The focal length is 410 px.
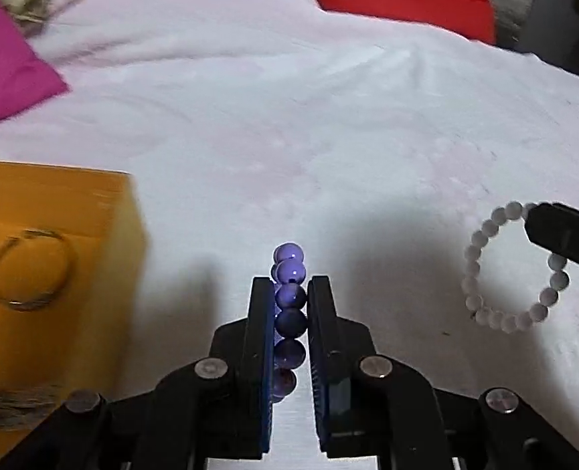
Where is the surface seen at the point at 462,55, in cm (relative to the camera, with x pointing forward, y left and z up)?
(55.6, -27.2, 27.2)

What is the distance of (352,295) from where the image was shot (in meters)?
0.254

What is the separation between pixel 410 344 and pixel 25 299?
234 mm

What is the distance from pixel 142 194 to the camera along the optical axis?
0.956 feet

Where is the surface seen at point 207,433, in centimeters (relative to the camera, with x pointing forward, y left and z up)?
(7.2, 1.6, -3.9)

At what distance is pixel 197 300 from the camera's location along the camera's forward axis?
9.39 inches

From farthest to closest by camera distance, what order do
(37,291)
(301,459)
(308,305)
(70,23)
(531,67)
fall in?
(531,67) → (70,23) → (37,291) → (301,459) → (308,305)

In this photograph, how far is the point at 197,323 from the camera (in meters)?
0.229

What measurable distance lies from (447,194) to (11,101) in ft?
1.444

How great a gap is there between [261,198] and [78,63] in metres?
0.354

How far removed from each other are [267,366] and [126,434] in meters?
0.034

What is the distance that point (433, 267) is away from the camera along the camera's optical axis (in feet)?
0.896

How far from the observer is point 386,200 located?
313 millimetres

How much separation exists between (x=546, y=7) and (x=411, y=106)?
33.36 inches

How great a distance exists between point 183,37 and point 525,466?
21.14 inches

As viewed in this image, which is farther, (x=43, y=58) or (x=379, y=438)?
(x=43, y=58)

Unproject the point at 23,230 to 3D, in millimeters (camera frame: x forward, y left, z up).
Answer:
(245, 186, -3)

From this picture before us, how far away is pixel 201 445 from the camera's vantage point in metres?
0.068

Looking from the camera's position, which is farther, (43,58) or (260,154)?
(43,58)

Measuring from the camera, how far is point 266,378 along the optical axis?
3.28 inches

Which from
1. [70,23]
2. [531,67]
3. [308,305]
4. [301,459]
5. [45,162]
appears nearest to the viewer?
[308,305]

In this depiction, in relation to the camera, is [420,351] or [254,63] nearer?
[420,351]

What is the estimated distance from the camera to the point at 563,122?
1.487ft
